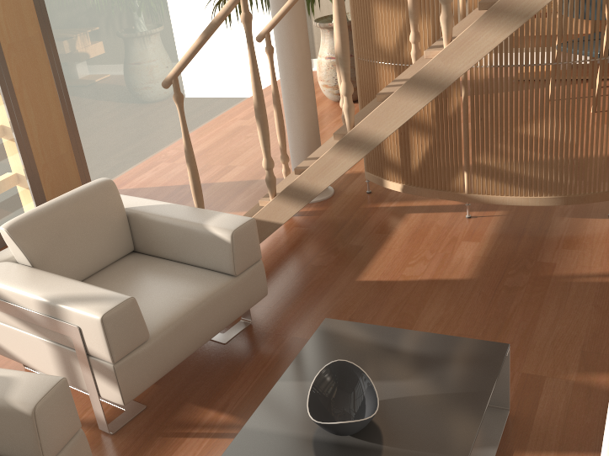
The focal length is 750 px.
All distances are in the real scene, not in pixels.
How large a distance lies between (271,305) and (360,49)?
5.42 feet

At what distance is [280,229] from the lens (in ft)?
14.6

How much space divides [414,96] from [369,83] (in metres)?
1.49

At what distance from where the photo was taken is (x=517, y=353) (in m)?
3.05

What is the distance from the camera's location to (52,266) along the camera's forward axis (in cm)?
310

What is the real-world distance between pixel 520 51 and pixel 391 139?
0.92m

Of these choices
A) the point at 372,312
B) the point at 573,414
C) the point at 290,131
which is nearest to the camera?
the point at 573,414

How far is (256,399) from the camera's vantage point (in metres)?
2.97

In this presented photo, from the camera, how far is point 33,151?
4875 millimetres

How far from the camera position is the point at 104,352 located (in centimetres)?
263

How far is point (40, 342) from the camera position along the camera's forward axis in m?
2.88

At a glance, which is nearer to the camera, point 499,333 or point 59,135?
point 499,333

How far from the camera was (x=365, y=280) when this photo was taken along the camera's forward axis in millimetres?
3748

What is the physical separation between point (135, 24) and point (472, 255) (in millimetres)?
3338

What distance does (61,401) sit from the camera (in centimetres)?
222

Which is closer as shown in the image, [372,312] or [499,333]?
[499,333]

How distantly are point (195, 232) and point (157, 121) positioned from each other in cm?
312

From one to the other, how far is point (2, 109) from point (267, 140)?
2189 millimetres

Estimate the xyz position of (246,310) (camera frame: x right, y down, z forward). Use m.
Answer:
(-0.25, 0.36, 3.23)

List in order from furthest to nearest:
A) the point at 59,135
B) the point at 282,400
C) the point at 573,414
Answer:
1. the point at 59,135
2. the point at 573,414
3. the point at 282,400

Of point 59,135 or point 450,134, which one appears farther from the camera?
point 59,135

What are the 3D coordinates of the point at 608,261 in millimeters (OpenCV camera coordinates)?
(1464, 161, 3639)

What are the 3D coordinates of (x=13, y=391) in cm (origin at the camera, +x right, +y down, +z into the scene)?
(-87, 49, 220)
